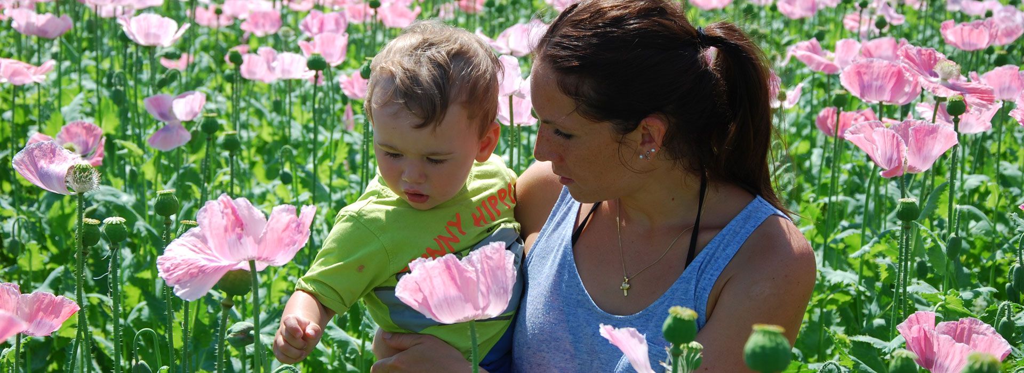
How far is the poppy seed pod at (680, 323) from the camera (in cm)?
118.5
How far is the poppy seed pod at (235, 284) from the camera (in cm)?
161.1
